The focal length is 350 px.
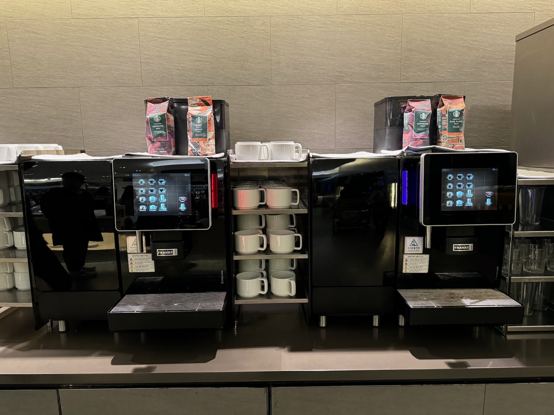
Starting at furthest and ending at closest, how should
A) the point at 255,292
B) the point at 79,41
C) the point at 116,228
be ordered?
1. the point at 79,41
2. the point at 255,292
3. the point at 116,228

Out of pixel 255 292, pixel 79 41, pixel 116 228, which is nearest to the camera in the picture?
pixel 116 228

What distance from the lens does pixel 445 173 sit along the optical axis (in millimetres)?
1125

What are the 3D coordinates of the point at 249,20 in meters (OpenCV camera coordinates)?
(-0.13, -0.92, 1.74)

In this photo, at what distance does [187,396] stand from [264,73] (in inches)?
57.1

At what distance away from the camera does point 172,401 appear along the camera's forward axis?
1167 millimetres

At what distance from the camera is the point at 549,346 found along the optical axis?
1273 millimetres

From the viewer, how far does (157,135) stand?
1340mm

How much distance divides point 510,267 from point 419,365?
20.4 inches

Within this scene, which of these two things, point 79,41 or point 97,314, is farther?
point 79,41

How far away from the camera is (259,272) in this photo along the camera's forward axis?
4.76 feet

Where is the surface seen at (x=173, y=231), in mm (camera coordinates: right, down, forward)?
(-354, 83, 1199)

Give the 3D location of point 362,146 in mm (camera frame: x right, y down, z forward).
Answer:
(444, -319, 1830)

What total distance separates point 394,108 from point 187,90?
1.00m

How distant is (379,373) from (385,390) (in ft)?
0.22

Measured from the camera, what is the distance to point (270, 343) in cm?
132

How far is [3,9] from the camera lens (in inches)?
67.7

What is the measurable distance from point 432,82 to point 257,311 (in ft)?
4.64

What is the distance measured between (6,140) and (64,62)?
50cm

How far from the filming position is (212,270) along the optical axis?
4.31 feet

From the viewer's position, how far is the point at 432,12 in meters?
1.74

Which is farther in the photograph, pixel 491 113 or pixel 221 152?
pixel 491 113

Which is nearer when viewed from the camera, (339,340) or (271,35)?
(339,340)
